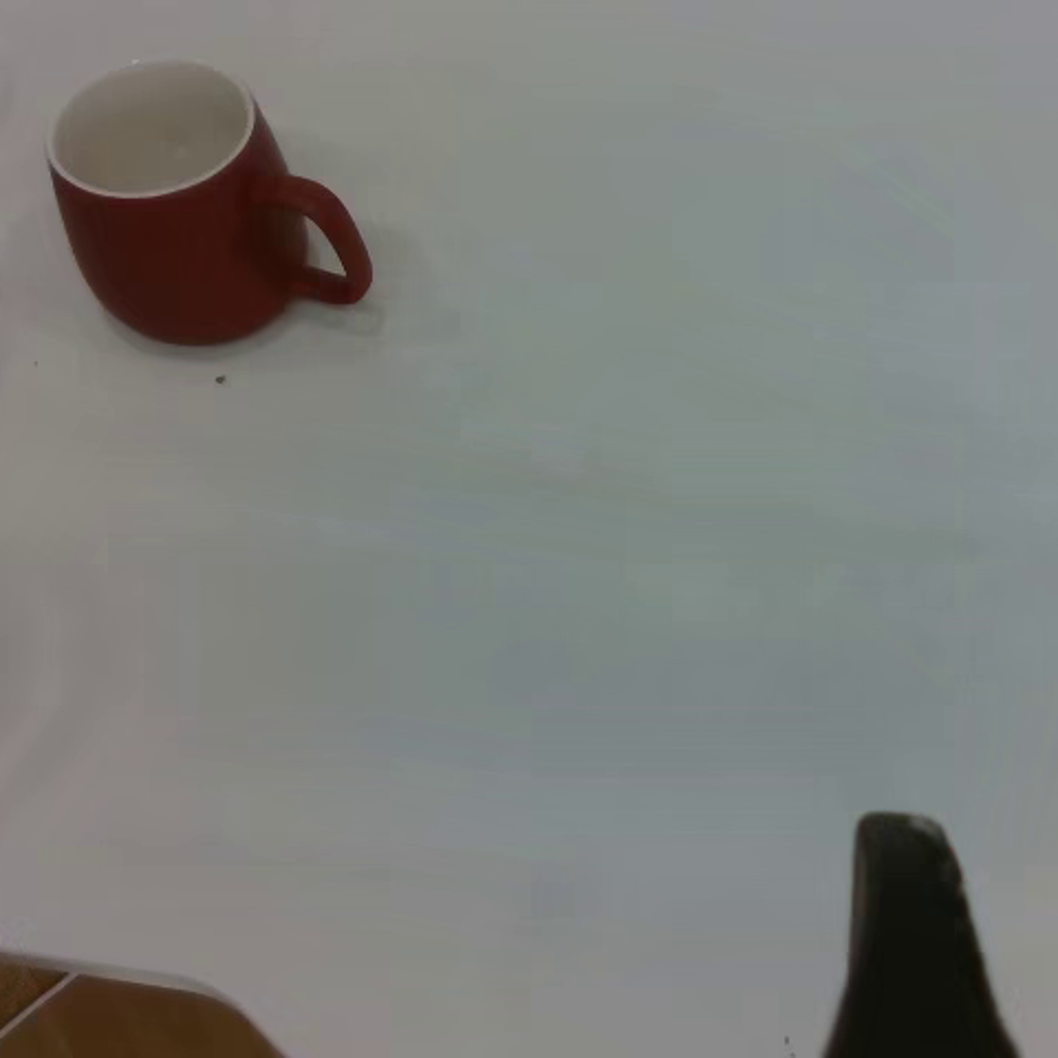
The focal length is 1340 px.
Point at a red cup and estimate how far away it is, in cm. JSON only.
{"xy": [179, 245], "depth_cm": 52.6}
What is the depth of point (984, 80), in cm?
68.1
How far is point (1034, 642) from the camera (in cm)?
51.9
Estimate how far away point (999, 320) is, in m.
0.601
